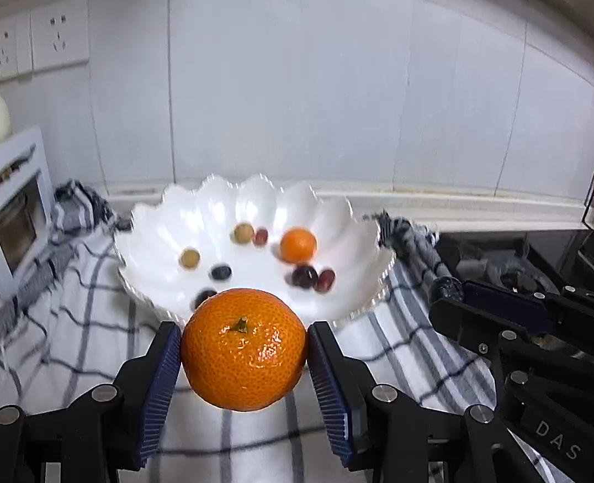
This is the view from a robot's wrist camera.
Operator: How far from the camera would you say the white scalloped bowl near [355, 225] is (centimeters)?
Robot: It's 41.6 cm away.
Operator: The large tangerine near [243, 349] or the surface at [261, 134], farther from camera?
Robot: The surface at [261, 134] is deeper.
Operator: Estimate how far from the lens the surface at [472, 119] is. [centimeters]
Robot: Depth: 51.1 cm.
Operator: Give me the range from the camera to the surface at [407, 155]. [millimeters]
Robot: I'd estimate 524 mm.
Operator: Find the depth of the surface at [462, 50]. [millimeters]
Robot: 439 mm or so.
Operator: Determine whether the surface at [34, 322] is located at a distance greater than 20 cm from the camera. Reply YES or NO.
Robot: YES
